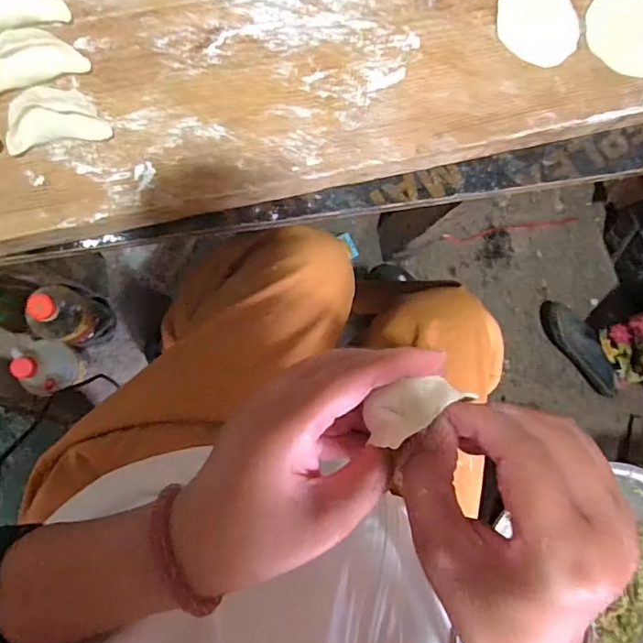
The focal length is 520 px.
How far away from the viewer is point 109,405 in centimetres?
45.6

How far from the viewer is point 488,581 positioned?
197 mm

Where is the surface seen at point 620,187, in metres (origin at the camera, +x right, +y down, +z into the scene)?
(0.592, -0.266, 1.059)

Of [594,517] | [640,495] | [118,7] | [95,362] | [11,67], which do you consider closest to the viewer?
[594,517]

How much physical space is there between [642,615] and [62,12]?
96.1 centimetres

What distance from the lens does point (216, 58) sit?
1.250 ft

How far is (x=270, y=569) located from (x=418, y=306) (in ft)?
1.12

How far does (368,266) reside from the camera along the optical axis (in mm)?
1016

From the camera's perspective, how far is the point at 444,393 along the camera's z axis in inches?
9.14

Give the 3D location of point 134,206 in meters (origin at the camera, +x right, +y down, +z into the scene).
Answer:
(-0.131, -0.080, 0.358)

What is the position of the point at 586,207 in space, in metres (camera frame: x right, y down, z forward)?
(0.549, -0.236, 1.103)

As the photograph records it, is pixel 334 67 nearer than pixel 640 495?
Yes

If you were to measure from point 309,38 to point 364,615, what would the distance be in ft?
1.29

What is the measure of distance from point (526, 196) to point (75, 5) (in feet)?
2.98

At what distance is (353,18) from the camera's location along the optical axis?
403mm

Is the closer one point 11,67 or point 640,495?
point 11,67

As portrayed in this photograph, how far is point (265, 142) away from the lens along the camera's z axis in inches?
15.00

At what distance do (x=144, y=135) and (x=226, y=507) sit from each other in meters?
0.28

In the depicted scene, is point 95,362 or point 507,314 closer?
point 95,362

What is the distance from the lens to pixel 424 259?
1028mm

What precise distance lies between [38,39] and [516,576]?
40.7 cm

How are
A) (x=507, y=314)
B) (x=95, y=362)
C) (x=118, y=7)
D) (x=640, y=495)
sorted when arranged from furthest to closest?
(x=507, y=314) → (x=95, y=362) → (x=640, y=495) → (x=118, y=7)

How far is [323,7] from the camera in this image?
399mm
